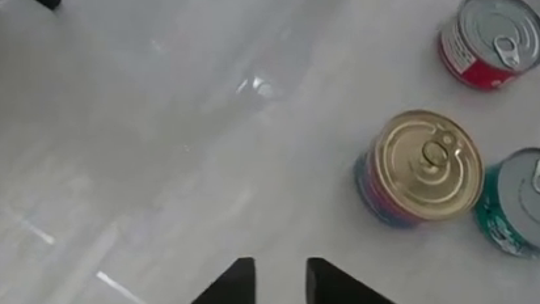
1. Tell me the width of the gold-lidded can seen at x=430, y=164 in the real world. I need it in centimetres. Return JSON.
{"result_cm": 8.7}
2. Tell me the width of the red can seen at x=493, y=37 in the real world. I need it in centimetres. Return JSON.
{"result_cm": 9.6}
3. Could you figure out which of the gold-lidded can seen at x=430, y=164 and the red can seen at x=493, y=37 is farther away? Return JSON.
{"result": "red can"}
